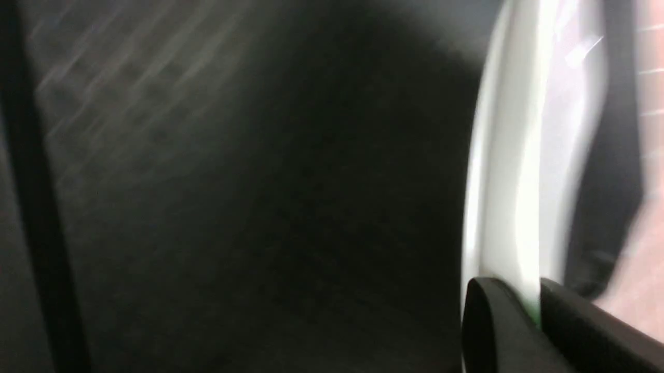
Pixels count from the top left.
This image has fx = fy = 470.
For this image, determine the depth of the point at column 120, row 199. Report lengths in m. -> 0.156 metres.
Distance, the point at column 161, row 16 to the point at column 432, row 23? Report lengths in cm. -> 13.9 centimetres.
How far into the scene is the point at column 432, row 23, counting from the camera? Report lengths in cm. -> 24.1 centimetres.
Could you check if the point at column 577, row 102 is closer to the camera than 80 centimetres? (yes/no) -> Yes.
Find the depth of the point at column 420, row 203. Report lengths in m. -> 0.244 metres.
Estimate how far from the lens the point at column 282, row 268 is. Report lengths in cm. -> 19.5 centimetres.
